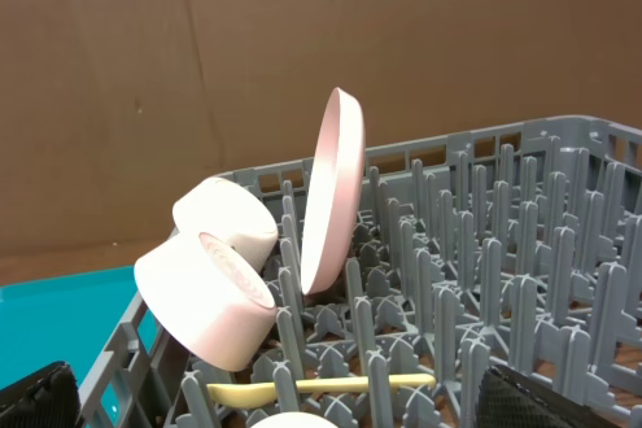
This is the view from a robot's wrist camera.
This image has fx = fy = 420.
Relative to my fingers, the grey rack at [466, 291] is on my right.
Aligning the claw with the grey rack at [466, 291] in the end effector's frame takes 18 centimeters right and 14 centimeters down.
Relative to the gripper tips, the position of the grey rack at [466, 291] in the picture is higher.
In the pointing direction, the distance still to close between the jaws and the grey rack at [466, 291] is 26 centimeters.
